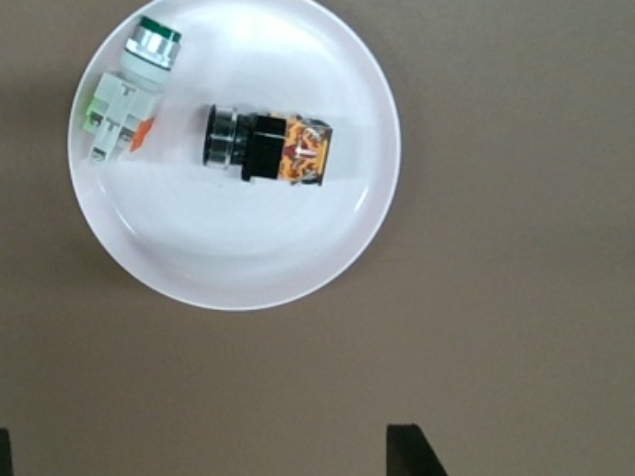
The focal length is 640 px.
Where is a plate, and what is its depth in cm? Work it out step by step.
Location: (237, 257)
Edges: (68, 145), (400, 145)
Size in pixels = 400 − 68 = 332 px
Real size ≈ 18.4 cm
Distance from the camera = focal length × real size ÷ size in pixels = 640 × 18.4 ÷ 332 = 35.5 cm
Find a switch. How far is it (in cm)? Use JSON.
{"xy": [130, 93], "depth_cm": 32.8}
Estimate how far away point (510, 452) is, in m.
0.409
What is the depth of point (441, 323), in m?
0.390
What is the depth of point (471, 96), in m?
0.356
